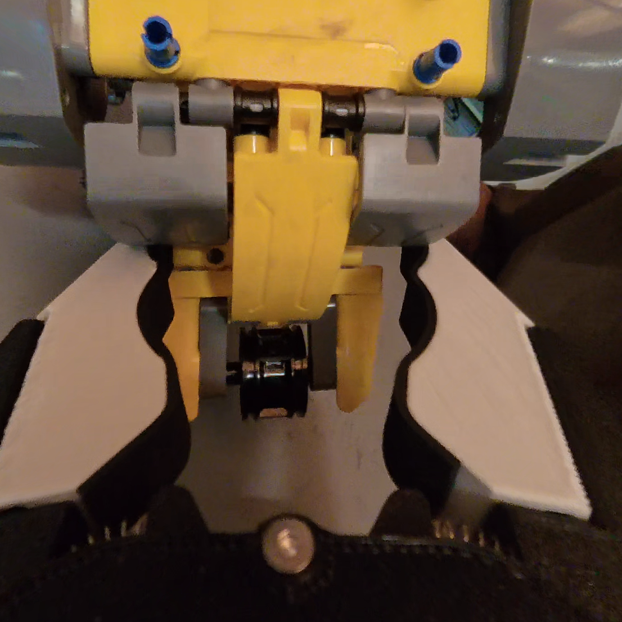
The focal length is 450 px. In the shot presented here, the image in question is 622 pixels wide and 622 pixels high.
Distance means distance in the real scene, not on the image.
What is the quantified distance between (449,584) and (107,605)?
3.6 centimetres

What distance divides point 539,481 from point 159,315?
76 millimetres

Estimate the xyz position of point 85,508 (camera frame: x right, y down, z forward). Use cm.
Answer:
(-3.0, 2.6, 6.3)

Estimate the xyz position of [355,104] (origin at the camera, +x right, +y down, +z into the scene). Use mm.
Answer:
(9, -41, 84)

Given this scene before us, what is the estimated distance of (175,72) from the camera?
0.249ft

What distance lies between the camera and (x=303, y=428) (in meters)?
0.21

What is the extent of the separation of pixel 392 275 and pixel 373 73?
0.28 m

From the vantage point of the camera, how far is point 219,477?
0.544 feet

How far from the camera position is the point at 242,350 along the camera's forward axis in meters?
0.13

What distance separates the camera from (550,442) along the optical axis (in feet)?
0.24

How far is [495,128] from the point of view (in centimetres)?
9.0

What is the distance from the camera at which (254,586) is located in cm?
5.3

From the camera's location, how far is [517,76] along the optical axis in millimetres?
83

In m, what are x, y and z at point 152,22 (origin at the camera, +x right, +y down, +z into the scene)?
(-0.025, -0.047, 0.067)

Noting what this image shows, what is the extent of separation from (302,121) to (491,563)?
7.2 cm

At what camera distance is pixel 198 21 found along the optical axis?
0.243ft
